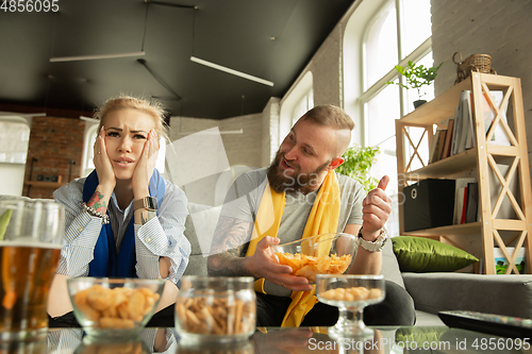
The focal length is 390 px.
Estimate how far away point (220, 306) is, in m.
0.474
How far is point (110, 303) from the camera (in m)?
0.497
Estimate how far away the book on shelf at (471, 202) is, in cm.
238.1
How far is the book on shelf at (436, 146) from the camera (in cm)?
270.4
